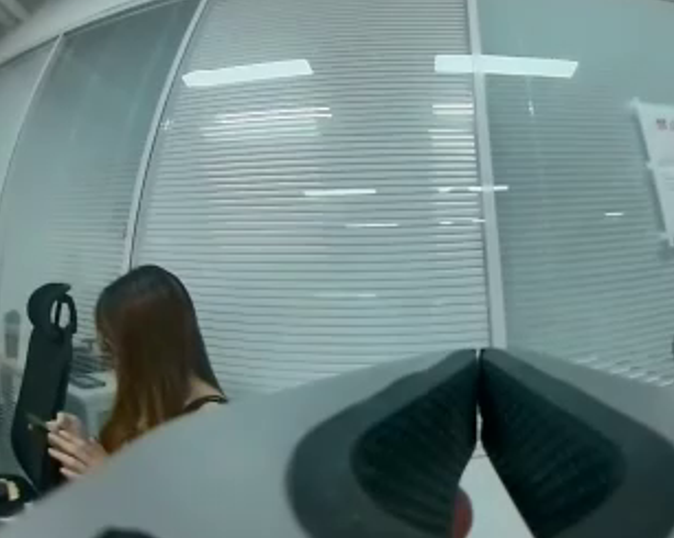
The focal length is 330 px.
Operator: Can you tell how far the spot at pixel (229, 1) is from the camera?
Robot: Somewhere near 112.3 centimeters.
Operator: Give me the direct distance from the spot at pixel (354, 73) to the spot at pixel (229, 1).
Robot: Close to 70.9 centimeters.
Operator: Check whether the distance from the camera to the spot at pixel (354, 73) is below 180 centimeters.
Robot: yes
Operator: Give me the depth of the spot at pixel (466, 9).
Robot: Around 83.0 centimeters.
